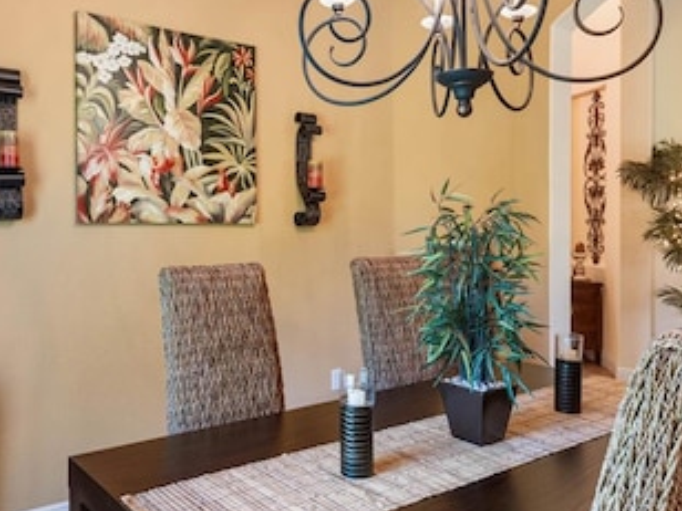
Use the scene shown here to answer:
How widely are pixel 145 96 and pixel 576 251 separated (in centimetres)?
477

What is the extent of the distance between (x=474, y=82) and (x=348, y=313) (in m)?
2.06

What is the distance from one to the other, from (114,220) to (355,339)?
160cm

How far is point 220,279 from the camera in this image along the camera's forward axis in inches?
75.5

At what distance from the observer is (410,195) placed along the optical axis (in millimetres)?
3755

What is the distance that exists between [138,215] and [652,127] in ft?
13.9

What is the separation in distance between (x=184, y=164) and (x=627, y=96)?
4.05 m

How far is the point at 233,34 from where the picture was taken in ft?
9.90

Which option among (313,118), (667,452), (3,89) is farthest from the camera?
(313,118)

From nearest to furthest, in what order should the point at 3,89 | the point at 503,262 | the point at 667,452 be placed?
1. the point at 667,452
2. the point at 503,262
3. the point at 3,89

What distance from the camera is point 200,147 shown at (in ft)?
9.47

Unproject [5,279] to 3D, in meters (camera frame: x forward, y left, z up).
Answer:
(2.37, 1.35, -0.10)

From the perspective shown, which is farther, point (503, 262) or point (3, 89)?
point (3, 89)

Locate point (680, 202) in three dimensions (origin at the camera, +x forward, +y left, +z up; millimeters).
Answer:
(4862, -2488, 406)

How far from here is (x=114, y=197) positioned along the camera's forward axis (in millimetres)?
2630

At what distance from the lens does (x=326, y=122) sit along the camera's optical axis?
3.44 metres

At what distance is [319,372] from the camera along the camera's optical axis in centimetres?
347

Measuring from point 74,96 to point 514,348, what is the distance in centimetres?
202

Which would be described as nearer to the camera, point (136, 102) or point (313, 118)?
point (136, 102)

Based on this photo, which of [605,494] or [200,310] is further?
[200,310]

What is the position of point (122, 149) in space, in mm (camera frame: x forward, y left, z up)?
(2635, 969, 471)

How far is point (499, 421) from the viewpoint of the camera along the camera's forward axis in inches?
64.3

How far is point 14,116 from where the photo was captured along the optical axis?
231 centimetres
